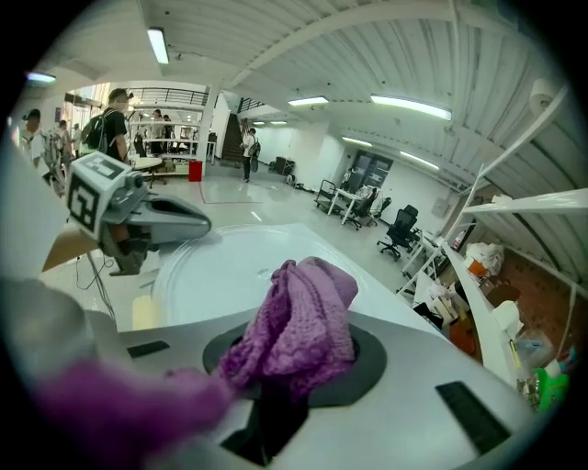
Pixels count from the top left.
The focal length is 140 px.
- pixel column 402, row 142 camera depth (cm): 321.5
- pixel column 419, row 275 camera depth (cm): 121.5
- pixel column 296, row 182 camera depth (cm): 563.8
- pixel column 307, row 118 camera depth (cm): 424.4
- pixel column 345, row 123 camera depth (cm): 380.5
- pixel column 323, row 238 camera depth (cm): 262.3
